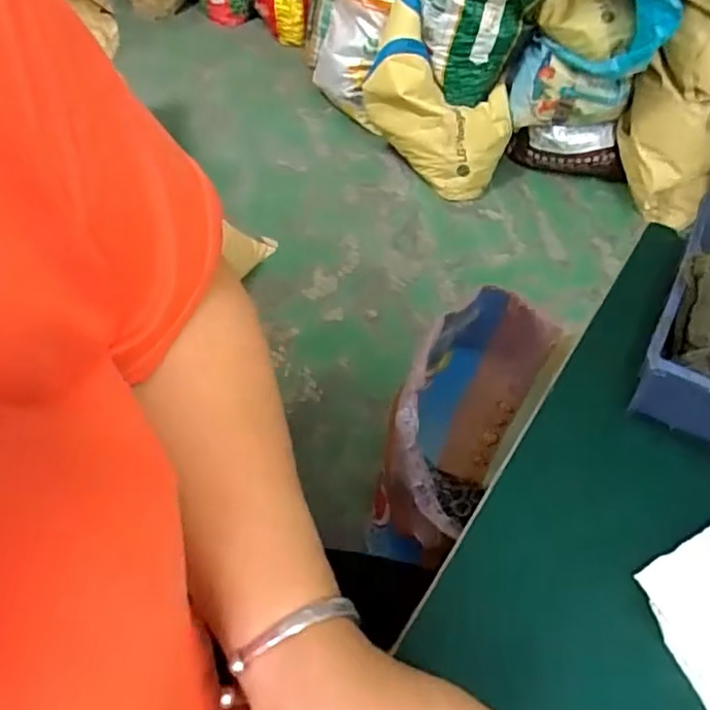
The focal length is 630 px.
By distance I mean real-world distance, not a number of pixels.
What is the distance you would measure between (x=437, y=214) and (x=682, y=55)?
0.609 m

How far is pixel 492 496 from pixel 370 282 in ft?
3.431

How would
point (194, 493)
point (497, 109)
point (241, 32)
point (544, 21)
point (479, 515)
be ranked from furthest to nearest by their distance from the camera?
point (241, 32), point (497, 109), point (544, 21), point (479, 515), point (194, 493)

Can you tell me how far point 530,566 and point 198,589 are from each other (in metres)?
0.154

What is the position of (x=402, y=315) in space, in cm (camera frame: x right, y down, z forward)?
(10.0, -8.4, 128.4)

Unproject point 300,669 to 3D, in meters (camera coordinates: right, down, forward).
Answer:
(-0.017, 0.100, 0.216)

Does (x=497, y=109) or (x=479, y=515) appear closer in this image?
(x=479, y=515)

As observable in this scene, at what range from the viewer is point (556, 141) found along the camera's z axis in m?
1.432

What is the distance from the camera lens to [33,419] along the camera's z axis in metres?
0.156

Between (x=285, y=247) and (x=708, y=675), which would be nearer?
(x=708, y=675)

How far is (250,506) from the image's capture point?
24.3cm

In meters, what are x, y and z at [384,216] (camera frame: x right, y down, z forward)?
(0.075, -0.335, 1.488)

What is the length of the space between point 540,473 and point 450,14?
1.288 m

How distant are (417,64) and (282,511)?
1377 millimetres

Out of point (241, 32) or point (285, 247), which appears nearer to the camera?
point (285, 247)

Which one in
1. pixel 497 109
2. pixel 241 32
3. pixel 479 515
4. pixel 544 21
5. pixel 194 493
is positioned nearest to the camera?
pixel 194 493

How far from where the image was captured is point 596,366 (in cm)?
36.8

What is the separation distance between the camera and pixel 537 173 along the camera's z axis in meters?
1.525

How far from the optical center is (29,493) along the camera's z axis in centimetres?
15.7

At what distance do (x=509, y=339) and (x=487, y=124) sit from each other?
91.5 cm

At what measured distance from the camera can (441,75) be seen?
4.686 ft

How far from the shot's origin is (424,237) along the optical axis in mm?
1410

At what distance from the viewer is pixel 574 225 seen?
139.1 centimetres
